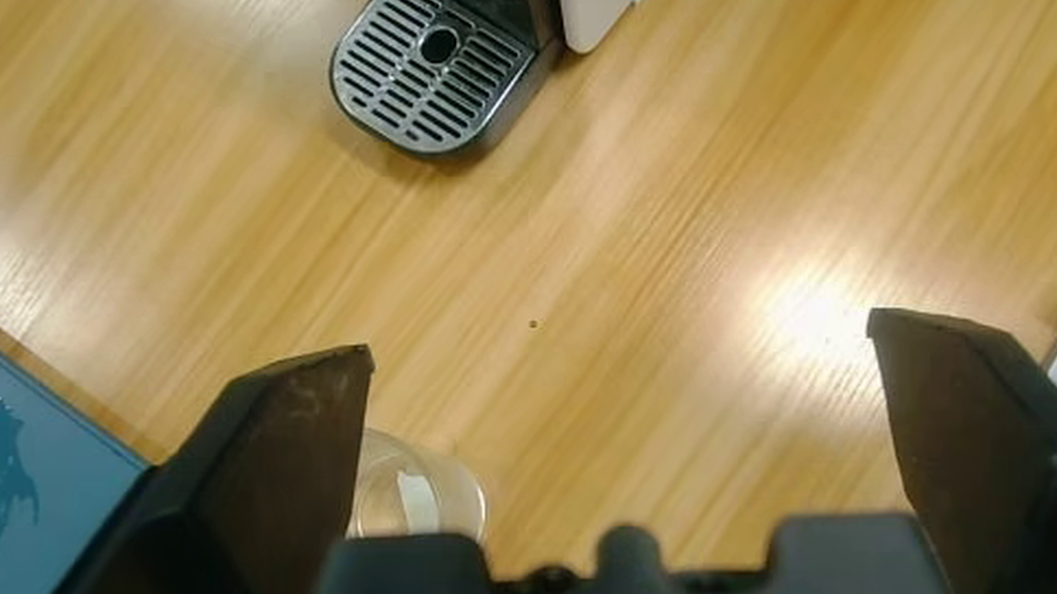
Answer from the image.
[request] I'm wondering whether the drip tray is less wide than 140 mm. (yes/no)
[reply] yes
